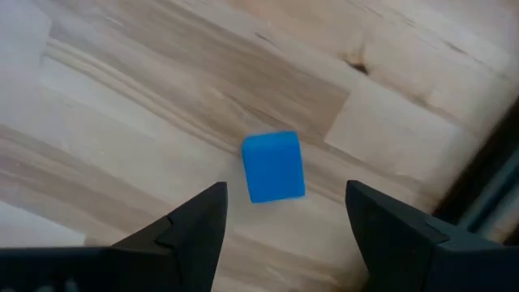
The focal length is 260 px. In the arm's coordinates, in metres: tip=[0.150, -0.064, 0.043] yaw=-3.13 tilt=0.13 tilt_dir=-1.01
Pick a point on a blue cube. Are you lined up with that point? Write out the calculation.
Blue cube: pixel (272, 165)
Where the gripper would land: (288, 169)
Gap right in the image ≈ -0.008 m
Gap up in the image ≈ 0.002 m
Image right, in the arm's axes = (cos(yaw), sin(yaw)) = (cos(-3.13), sin(-3.13)) = (-1.000, -0.012)
Image up, in the arm's axes = (-sin(yaw), cos(yaw)) = (0.012, -1.000)
Move = gap right · image right + gap up · image up = -0.008 · (-1.000, -0.012) + 0.002 · (0.012, -1.000) = (0.008, -0.002) m
Target = tip + move = (0.150, -0.064) + (0.008, -0.002) = (0.158, -0.066) m
Length of the move = √(0.008² + (-0.002)²) = 0.008 m
Lined up (within 0.02 m)? 0.008 < 0.02, so yes
